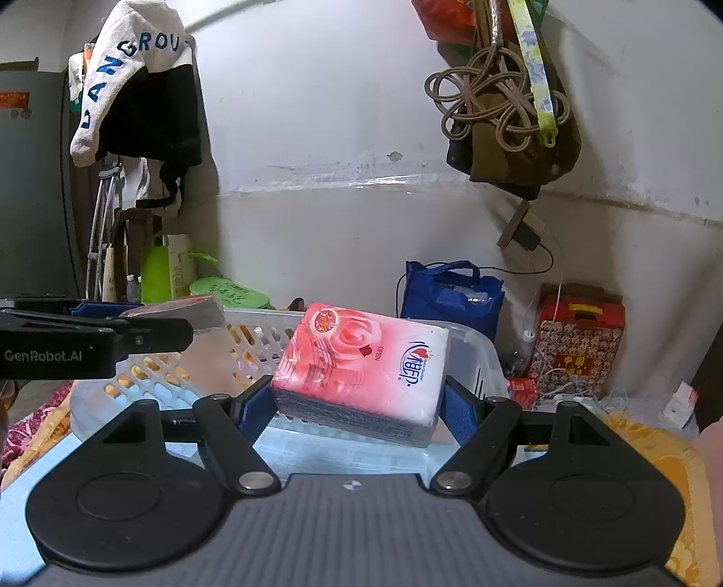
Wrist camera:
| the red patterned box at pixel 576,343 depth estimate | 29.8 inches |
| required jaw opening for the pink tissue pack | 2.5 inches |
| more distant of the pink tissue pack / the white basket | the white basket |
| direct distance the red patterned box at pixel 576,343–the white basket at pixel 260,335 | 32.1 inches |
